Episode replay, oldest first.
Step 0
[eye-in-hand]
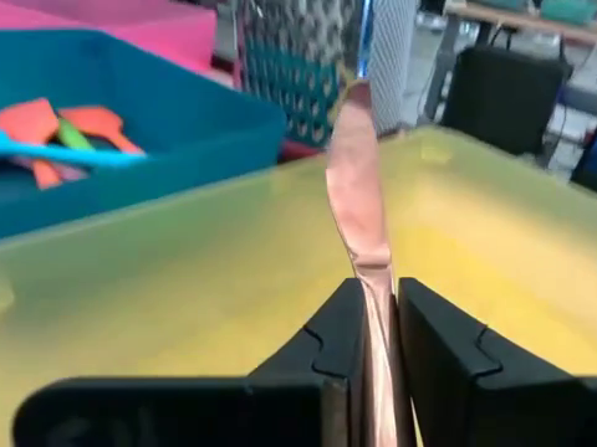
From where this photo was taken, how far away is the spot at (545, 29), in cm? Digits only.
195.6

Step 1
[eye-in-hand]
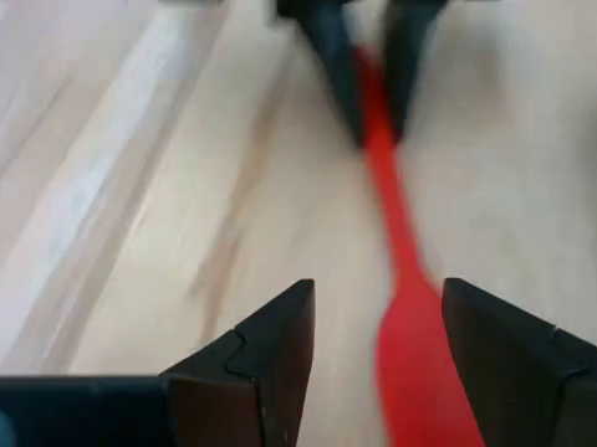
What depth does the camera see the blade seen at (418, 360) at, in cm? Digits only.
13.2

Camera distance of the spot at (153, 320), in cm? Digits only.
15.2

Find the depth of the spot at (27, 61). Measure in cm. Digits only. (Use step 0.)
34.9

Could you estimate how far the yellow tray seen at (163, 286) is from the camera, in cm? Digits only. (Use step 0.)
17.1

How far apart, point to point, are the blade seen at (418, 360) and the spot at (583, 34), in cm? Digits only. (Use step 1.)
20.7

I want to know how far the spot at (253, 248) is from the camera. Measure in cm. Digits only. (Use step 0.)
19.4

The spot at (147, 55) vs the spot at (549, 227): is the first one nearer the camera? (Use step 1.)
No.

